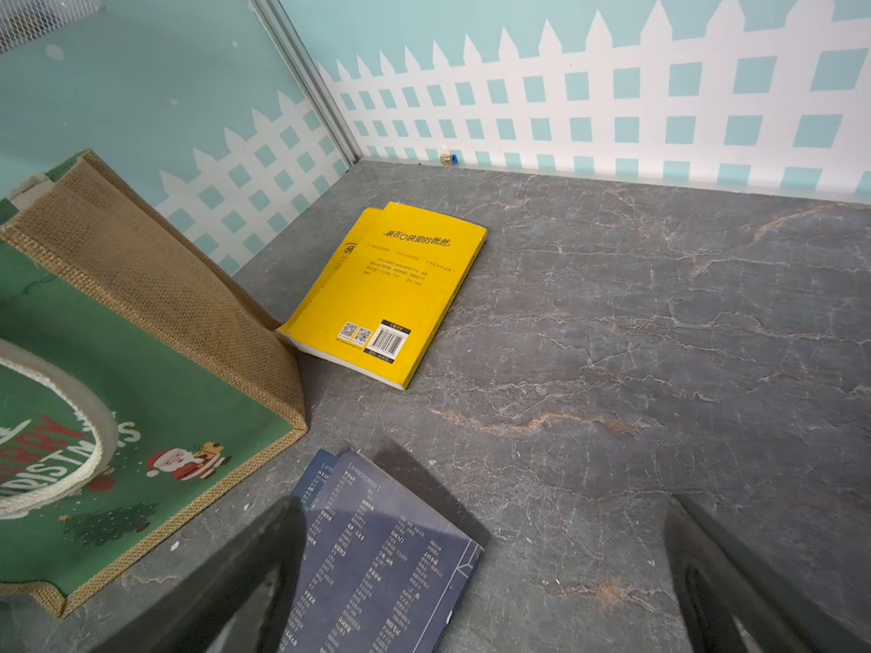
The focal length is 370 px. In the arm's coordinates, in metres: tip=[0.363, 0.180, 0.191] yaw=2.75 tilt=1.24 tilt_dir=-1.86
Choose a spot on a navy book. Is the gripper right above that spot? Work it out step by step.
Navy book: at (390, 561)
Where the gripper would land: (572, 617)
Offset right in the picture ≈ -0.110 m
Offset up in the picture ≈ 0.027 m
Picture right, in the arm's axes = (cos(yaw), sin(yaw)) = (cos(2.75), sin(2.75)) = (-0.924, 0.382)
Picture up, in the arm's axes = (-sin(yaw), cos(yaw)) = (-0.382, -0.924)
Move = offset right × picture right + offset up × picture up = -0.110 × (-0.924, 0.382) + 0.027 × (-0.382, -0.924) = (0.091, -0.067) m
New position = tip + move = (0.363, 0.180) + (0.091, -0.067) = (0.454, 0.113) m
Distance to move = √(0.091² + (-0.067)²) = 0.113 m
Lined up (within 0.02 m)? 0.113 ≥ 0.02, so no
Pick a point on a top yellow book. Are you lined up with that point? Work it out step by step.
Top yellow book: at (365, 320)
Where the gripper would land: (572, 617)
Offset right in the picture ≈ -0.175 m
Offset up in the picture ≈ 0.232 m
Picture right, in the arm's axes = (cos(yaw), sin(yaw)) = (cos(2.75), sin(2.75)) = (-0.924, 0.382)
Picture up, in the arm's axes = (-sin(yaw), cos(yaw)) = (-0.382, -0.924)
Move = offset right × picture right + offset up × picture up = -0.175 × (-0.924, 0.382) + 0.232 × (-0.382, -0.924) = (0.073, -0.281) m
New position = tip + move = (0.363, 0.180) + (0.073, -0.281) = (0.436, -0.101) m
Distance to move = √(0.073² + (-0.281)²) = 0.290 m
Lined up (within 0.02 m)? 0.290 ≥ 0.02, so no
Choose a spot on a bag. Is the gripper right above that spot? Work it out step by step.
Bag: at (96, 289)
Where the gripper would land: (572, 617)
Offset right in the picture ≈ -0.257 m
Offset up in the picture ≈ 0.142 m
Picture right, in the arm's axes = (cos(yaw), sin(yaw)) = (cos(2.75), sin(2.75)) = (-0.924, 0.382)
Picture up, in the arm's axes = (-sin(yaw), cos(yaw)) = (-0.382, -0.924)
Move = offset right × picture right + offset up × picture up = -0.257 × (-0.924, 0.382) + 0.142 × (-0.382, -0.924) = (0.183, -0.229) m
New position = tip + move = (0.363, 0.180) + (0.183, -0.229) = (0.546, -0.049) m
Distance to move = √(0.183² + (-0.229)²) = 0.293 m
Lined up (within 0.02 m)? 0.293 ≥ 0.02, so no
